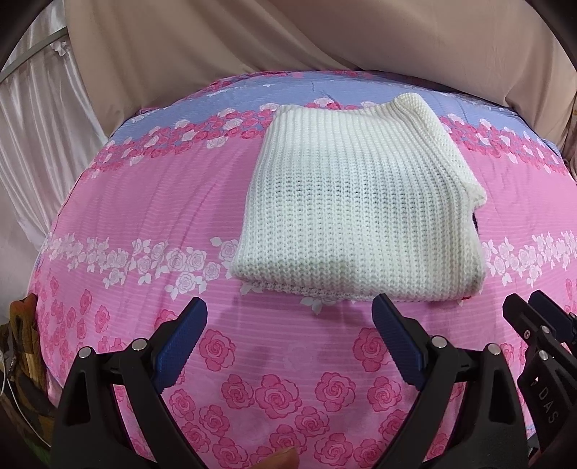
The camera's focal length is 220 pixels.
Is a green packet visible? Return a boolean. false
Please tell me the depth of the folded white knit sweater at x=353, y=201 as seen from the camera. Round it. 17cm
Distance, the spot at x=198, y=361 to the spot at x=419, y=335? Round it. 19cm
Give me the depth of the spot at x=306, y=187. Round it. 18cm
